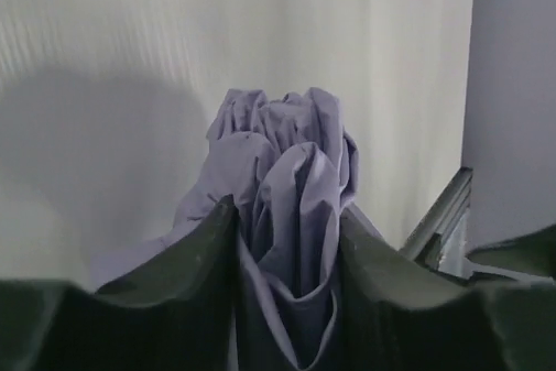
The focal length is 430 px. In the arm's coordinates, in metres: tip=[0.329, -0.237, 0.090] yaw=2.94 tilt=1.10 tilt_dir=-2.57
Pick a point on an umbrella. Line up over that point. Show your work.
Umbrella: at (291, 182)
Where the gripper would land: (142, 166)
Gap right in the image ≈ -0.021 m, after correcting for the viewing angle (in raw pixels, the point is right of the landing spot)
Gap up in the image ≈ 0.014 m, after correcting for the viewing angle (in raw pixels, the point is below the landing spot)
Image right, in the arm's axes = (cos(yaw), sin(yaw)) = (cos(2.94), sin(2.94)) = (-0.980, 0.200)
Image up, in the arm's axes = (-sin(yaw), cos(yaw)) = (-0.200, -0.980)
Move = gap right × image right + gap up × image up = -0.021 × (-0.980, 0.200) + 0.014 × (-0.200, -0.980) = (0.018, -0.018) m
Target = tip + move = (0.329, -0.237) + (0.018, -0.018) = (0.347, -0.255) m
Length of the move = √(0.018² + (-0.018)²) = 0.025 m
Already lined up (within 0.02 m)? 0.025 ≥ 0.02, so no
